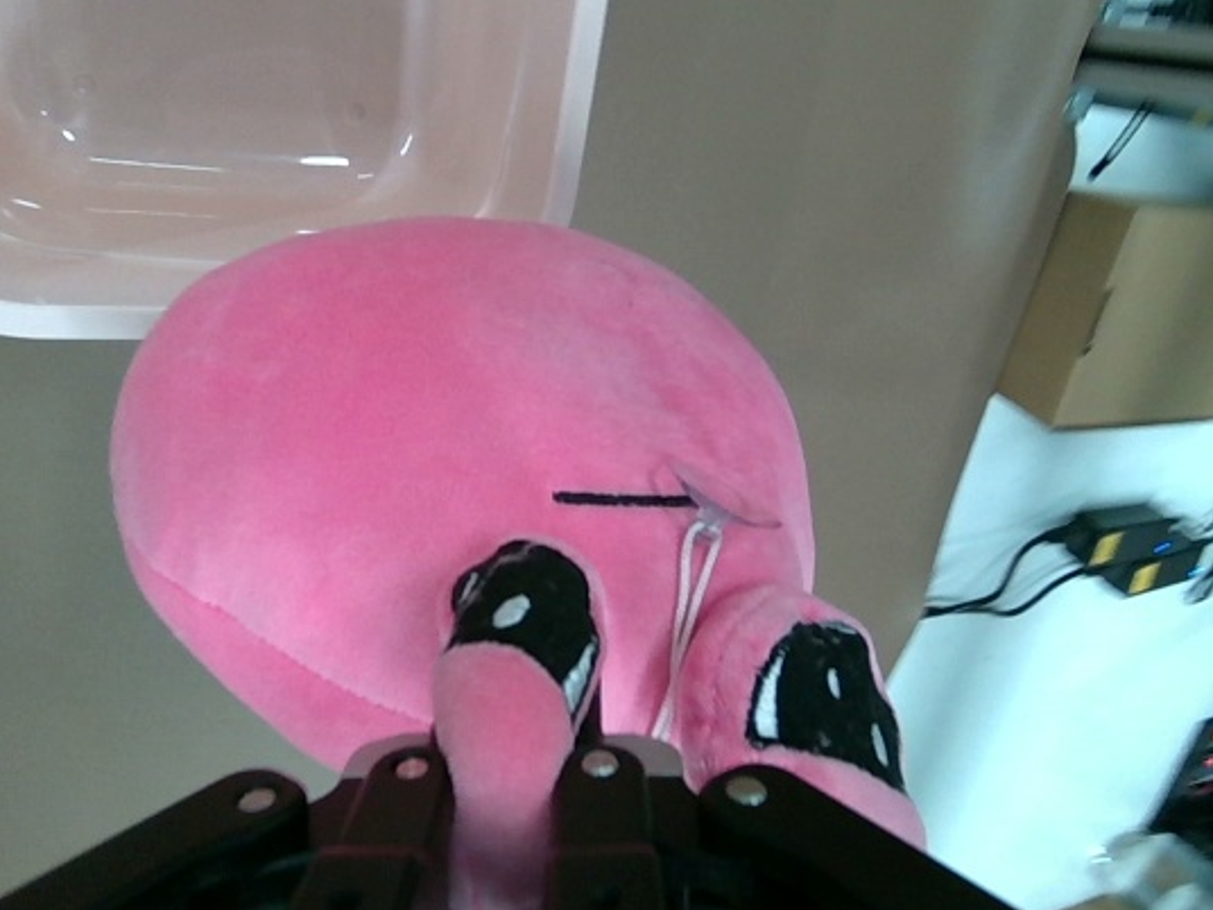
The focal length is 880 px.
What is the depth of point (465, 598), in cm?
14.6
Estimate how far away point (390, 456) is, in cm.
17.8
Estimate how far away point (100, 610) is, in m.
0.470
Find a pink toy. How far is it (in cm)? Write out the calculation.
Location: (451, 474)
Opposite edges: (163, 617), (806, 506)
Span in pixels = sqrt((806 - 163)**2 + (617 - 506)**2) = 653 px
Actual span ~ 14.1 cm
Distance from the camera = focal length * actual span / span in pixels = 880 * 14.1 / 653 = 19.0 cm
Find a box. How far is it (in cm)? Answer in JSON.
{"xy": [1164, 311], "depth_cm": 62.4}
